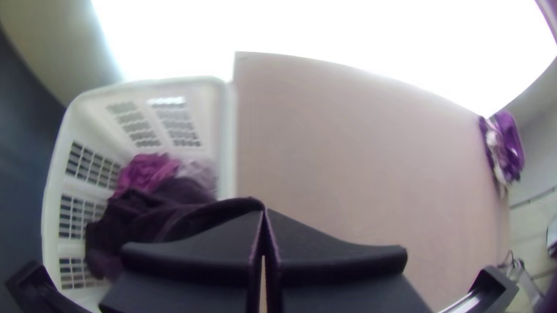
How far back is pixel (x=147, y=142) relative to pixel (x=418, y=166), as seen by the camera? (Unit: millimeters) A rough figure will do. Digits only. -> 96
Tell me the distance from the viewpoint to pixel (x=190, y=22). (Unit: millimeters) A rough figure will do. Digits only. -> 439
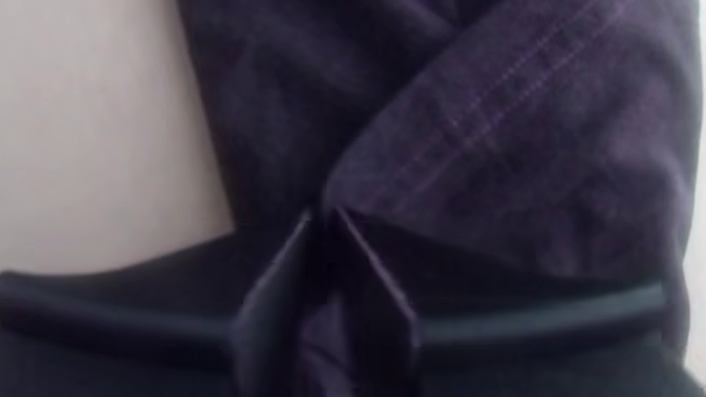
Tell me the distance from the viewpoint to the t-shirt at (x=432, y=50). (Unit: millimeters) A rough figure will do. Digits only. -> 115
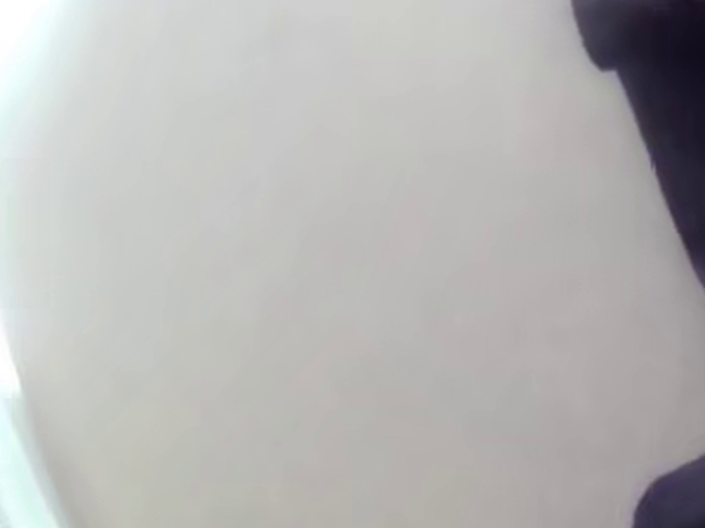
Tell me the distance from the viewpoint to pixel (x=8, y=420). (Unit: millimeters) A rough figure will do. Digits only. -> 298
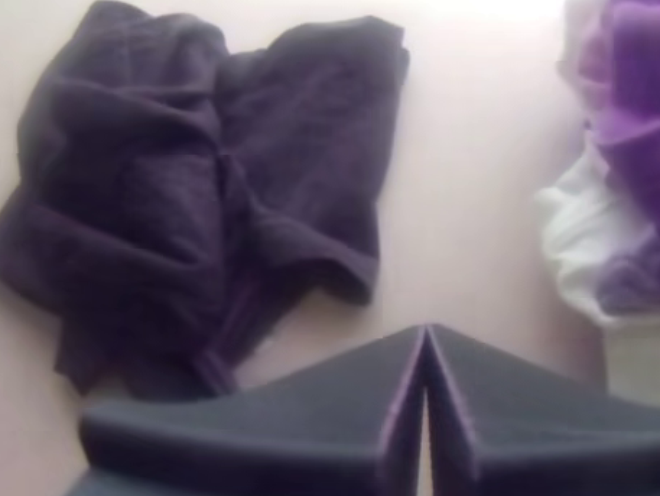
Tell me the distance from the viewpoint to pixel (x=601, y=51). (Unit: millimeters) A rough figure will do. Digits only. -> 203
